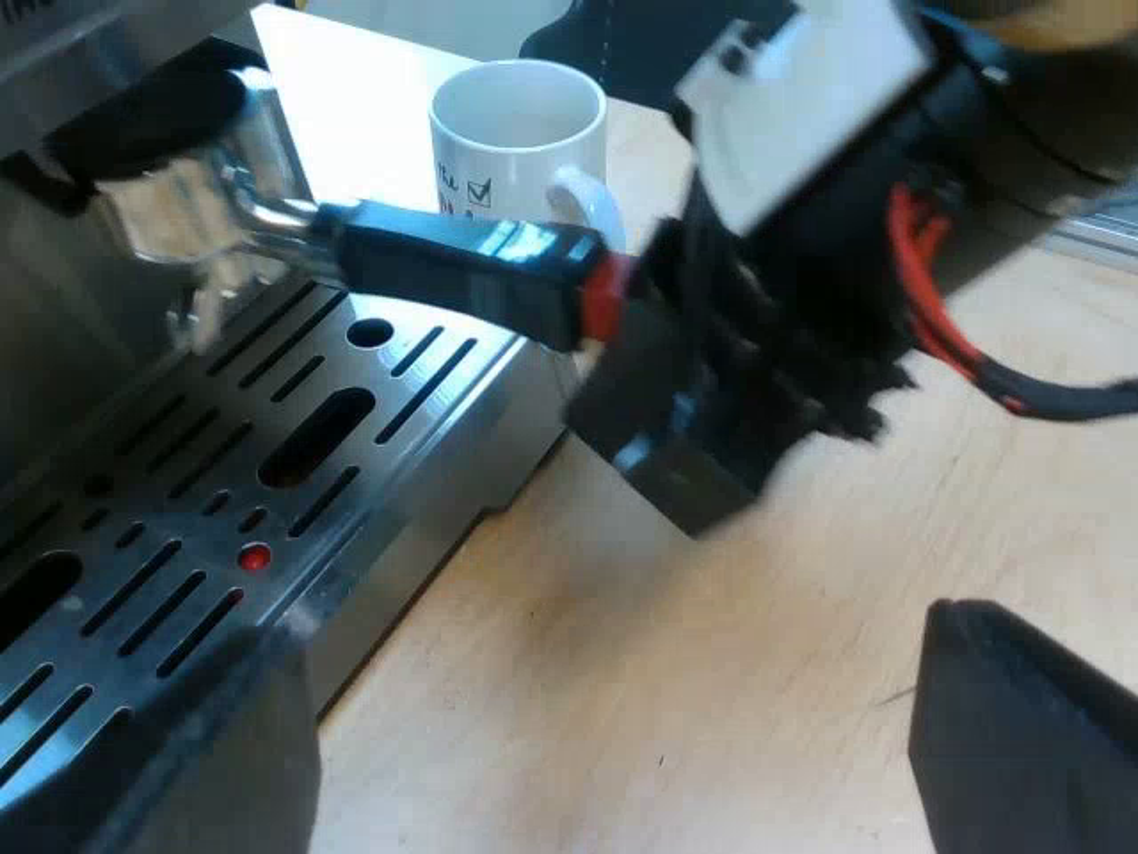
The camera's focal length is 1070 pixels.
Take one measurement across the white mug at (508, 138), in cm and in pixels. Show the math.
True size ≈ 7.6 cm
Edge pixels: (432, 136), (604, 141)
Apparent size = √((604 - 432)² + (141 - 136)²) = 172 px
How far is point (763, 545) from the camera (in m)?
0.43
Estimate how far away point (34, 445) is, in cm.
37.8
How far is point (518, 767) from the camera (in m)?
0.37
